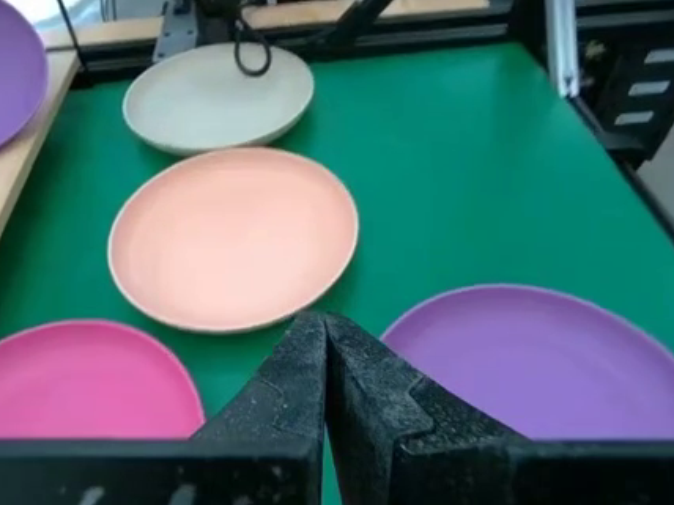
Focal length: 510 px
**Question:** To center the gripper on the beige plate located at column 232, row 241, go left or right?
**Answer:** Left for the beige plate located at column 232, row 241.

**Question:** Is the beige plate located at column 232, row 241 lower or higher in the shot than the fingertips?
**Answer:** In the shot, the beige plate located at column 232, row 241 appears higher than the fingertips.

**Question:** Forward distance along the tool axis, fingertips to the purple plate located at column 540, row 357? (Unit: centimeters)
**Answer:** Around 18.5cm to go.

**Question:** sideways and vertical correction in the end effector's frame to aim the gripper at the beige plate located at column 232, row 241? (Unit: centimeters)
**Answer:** It's 4.7cm to the left and 7.8cm down in the gripper's frame.

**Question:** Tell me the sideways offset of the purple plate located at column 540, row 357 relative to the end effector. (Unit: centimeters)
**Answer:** Should be 15.7cm to the right.

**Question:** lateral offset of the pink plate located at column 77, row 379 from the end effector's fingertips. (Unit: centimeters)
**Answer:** Estimate: 14.6cm to the left.

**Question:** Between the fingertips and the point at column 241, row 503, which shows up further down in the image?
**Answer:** In the image, the point at column 241, row 503 appears further down.

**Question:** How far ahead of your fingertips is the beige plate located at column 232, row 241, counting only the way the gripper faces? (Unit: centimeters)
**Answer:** 30.0cm from the fingertips.

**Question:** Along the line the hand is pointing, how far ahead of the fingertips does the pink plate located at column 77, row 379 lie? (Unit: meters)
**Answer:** About 0.199m.

